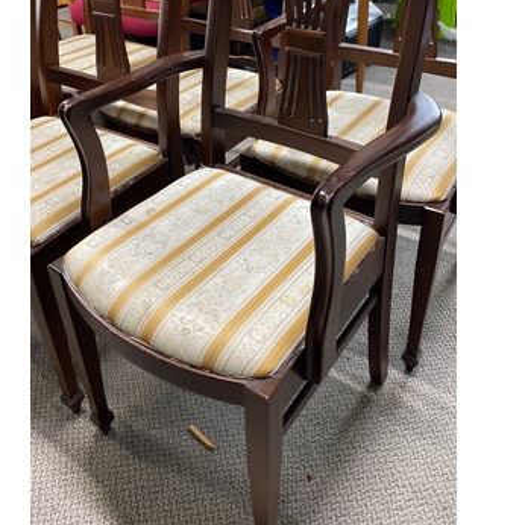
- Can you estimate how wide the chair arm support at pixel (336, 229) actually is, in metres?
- Just about 0.056 m.
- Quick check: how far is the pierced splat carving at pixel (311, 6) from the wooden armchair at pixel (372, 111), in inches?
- That's roughly 14.2 in.
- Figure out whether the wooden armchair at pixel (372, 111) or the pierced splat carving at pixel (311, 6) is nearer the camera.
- It's the pierced splat carving.
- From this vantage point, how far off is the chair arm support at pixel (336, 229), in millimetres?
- I'd say 1010 mm.
